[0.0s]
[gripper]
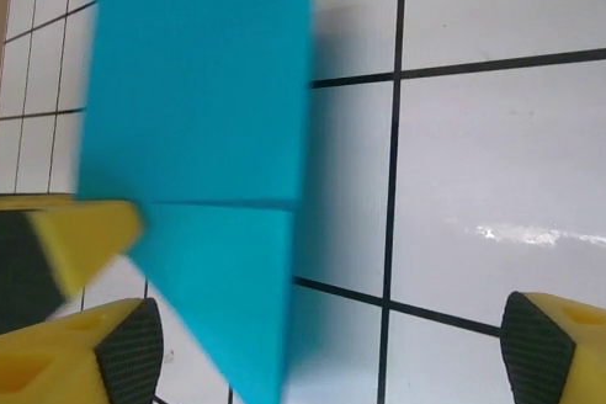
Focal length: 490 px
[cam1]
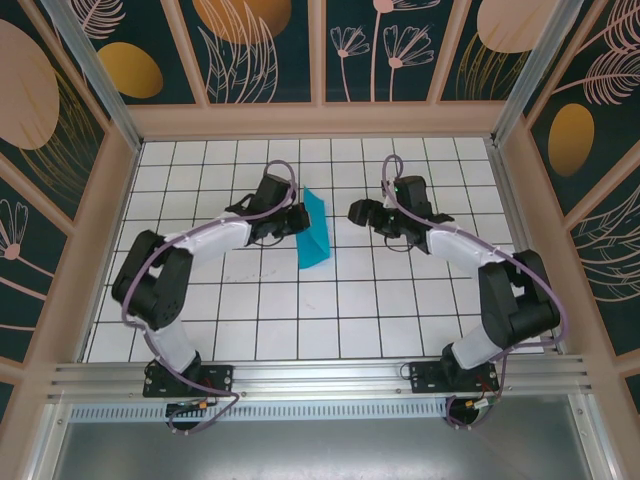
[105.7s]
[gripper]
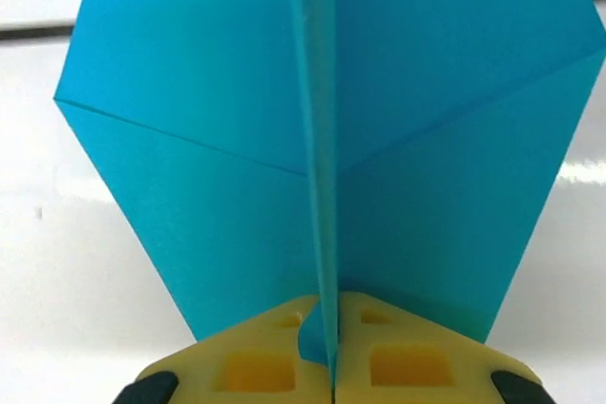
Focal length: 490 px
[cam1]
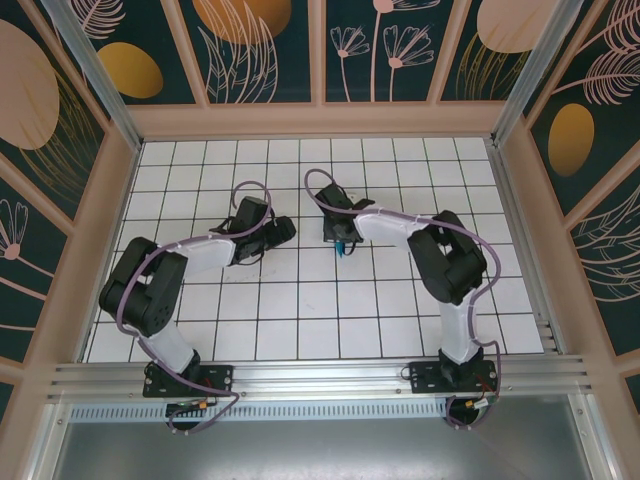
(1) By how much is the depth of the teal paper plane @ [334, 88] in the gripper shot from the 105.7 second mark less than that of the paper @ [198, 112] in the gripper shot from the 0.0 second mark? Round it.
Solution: 0.11 metres
